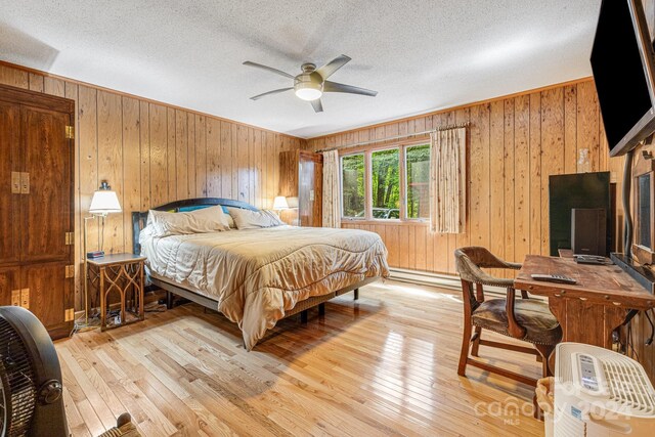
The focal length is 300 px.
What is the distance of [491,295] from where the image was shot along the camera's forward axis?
3.87m

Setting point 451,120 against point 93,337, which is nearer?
point 93,337

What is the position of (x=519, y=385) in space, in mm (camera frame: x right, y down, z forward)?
(1281, 1114, 2008)

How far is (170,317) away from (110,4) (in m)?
2.87

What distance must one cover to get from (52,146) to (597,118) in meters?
5.55

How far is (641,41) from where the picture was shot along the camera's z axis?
1234 mm

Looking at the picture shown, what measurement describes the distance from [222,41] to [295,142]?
3590mm

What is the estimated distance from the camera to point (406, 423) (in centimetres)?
166

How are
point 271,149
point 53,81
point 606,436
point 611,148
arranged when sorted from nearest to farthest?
point 606,436 < point 611,148 < point 53,81 < point 271,149

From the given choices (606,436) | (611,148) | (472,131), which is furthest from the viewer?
(472,131)

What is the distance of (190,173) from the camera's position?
4375mm

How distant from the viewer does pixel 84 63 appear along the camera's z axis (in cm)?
294

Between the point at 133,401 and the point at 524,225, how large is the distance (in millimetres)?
4366

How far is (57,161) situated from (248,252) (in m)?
1.98

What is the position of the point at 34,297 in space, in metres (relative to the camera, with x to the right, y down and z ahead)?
(-2.55, 0.68, 2.61)

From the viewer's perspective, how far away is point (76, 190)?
331cm

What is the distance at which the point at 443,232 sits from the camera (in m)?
4.51

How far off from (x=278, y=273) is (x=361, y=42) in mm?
2104

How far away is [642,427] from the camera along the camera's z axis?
2.75ft

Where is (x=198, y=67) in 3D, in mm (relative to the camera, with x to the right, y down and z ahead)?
(-1304, -1526, 3029)

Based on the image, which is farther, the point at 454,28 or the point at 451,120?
the point at 451,120

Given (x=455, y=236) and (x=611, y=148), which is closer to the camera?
(x=611, y=148)

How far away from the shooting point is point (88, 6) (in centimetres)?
213
